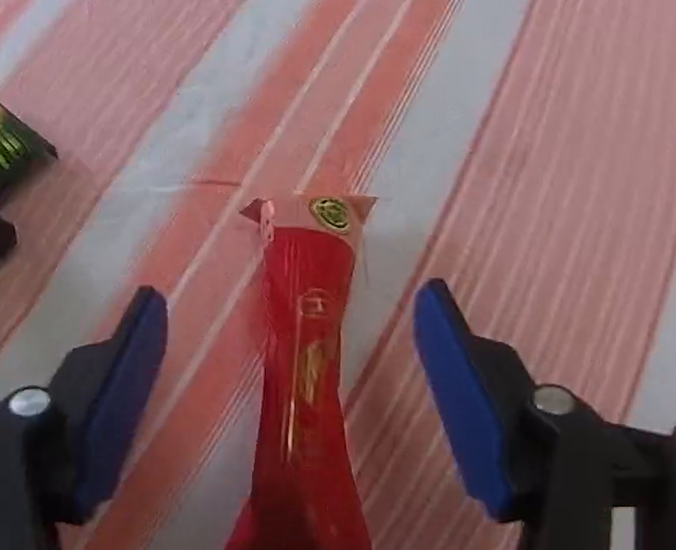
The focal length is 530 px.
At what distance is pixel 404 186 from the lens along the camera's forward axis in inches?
6.76

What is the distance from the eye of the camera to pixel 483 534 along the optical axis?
0.467 feet

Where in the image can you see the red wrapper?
(305, 428)

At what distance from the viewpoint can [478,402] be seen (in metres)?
0.090

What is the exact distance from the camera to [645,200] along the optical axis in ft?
0.540

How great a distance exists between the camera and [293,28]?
19.1 cm

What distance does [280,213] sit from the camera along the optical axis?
14.3cm

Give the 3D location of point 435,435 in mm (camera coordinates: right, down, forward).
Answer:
(29, 48, 151)

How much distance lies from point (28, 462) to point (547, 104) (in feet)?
0.611

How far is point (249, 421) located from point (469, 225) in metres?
0.091

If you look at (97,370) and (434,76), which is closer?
(97,370)

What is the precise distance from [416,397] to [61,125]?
0.546 feet

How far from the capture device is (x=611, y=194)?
6.54 inches

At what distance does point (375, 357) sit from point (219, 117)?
100mm

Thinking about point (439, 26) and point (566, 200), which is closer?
point (566, 200)

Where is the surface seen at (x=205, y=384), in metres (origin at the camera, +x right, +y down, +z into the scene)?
(-0.040, 0.035, 0.158)

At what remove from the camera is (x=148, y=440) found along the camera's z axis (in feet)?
0.505

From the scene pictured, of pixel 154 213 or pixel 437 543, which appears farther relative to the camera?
pixel 154 213
